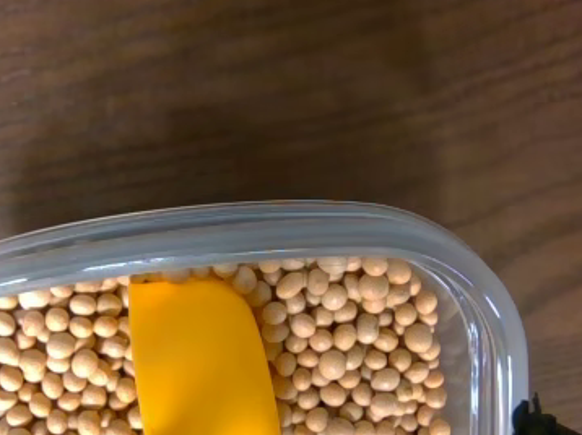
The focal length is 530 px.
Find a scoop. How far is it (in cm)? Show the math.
Pixel: (202, 366)
Opposite edges: (143, 434), (277, 416)
Span in the image = √((277 − 143)² + (434 − 416)²) = 135 px
Physical span ≈ 3.4 cm
Depth = focal length × physical span ÷ span in the image = 530 × 3.4 ÷ 135 = 13.3 cm
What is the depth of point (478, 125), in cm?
17.7
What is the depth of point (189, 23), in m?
0.165
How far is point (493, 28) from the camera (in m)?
0.168
